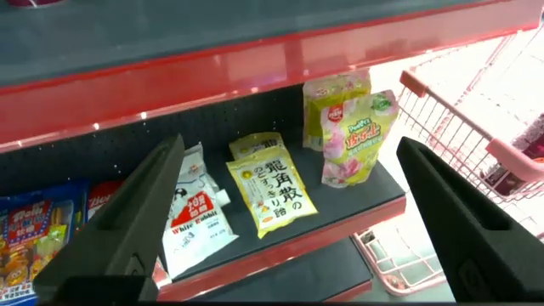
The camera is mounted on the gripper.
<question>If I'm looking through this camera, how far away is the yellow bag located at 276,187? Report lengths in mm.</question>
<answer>581 millimeters.</answer>
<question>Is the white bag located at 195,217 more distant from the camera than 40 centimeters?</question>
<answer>Yes.</answer>
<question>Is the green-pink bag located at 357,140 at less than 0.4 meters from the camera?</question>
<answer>No.</answer>
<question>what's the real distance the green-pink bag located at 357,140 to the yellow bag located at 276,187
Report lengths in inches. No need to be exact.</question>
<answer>7 inches.</answer>
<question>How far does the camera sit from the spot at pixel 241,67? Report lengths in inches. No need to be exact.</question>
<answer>9 inches.</answer>
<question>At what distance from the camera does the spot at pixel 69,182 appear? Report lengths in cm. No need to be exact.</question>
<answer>59 centimeters.</answer>
